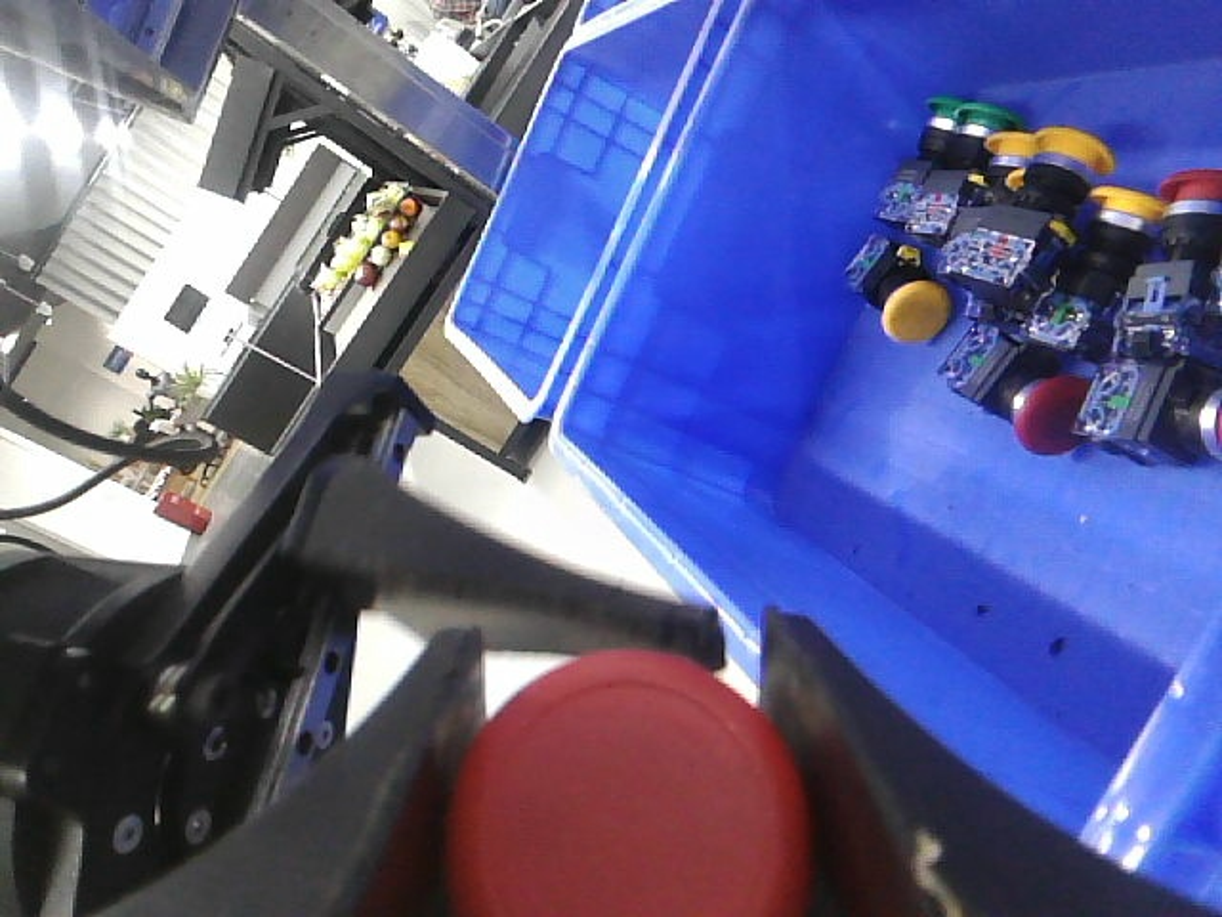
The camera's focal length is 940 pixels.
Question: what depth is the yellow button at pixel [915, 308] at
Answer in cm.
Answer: 52.7

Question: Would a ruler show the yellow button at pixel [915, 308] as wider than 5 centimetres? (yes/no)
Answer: No

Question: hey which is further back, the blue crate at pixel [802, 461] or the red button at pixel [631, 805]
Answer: blue crate

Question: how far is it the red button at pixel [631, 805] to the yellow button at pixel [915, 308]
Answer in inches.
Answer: 19.1

